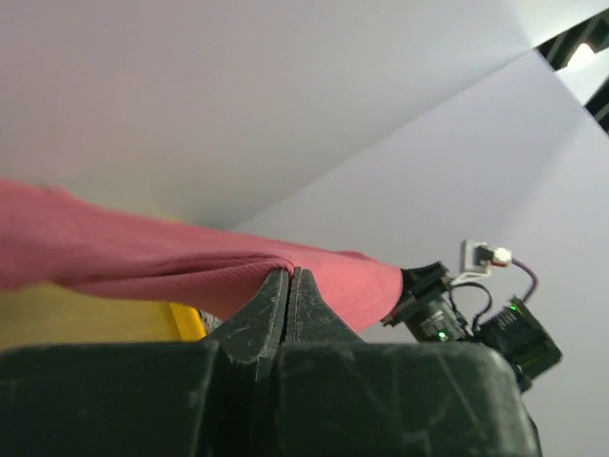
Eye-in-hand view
(1) How far off is the spot at pixel (400, 71) from whoever took this picture in centimetres? Digits only.
Solution: 68.0
(2) How far off is the spot at pixel (448, 29) from whoever took this picture in centimetres? Digits only.
Solution: 62.5
(3) How far off is the spot at pixel (551, 304) from whoever took this picture in centimetres? Digits only.
Solution: 77.0
